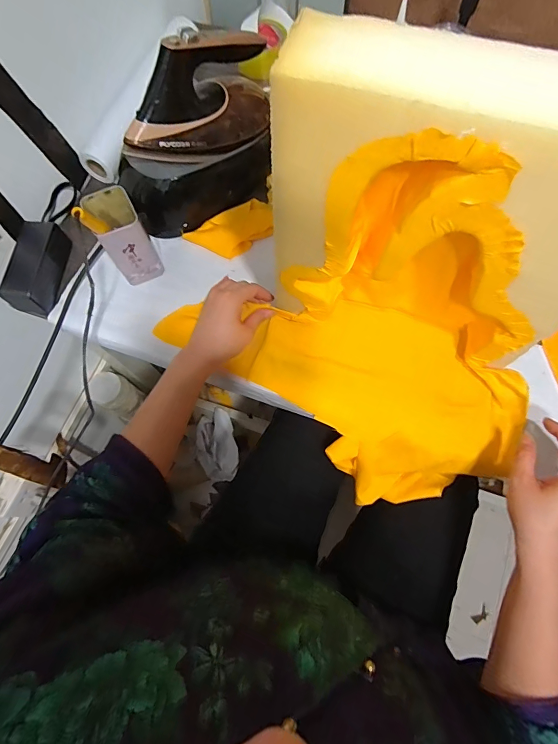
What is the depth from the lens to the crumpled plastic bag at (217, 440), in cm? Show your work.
Edges: (214, 409), (230, 481)
Physical size across the view ≈ 21.4 cm
Size in pixels = √((230 - 214)² + (481 - 409)²) = 74 px
Focal length ≈ 380 px
Depth = focal length × physical size / size in pixels = 380 × 21.4 / 74 = 109.9 cm
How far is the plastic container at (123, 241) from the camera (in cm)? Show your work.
Edges: (93, 192), (140, 284)
Physical size across the view ≈ 14.9 cm
Size in pixels = √((140 - 93)² + (284 - 192)²) = 103 px
Depth = focal length × physical size / size in pixels = 380 × 14.9 / 103 = 55.0 cm
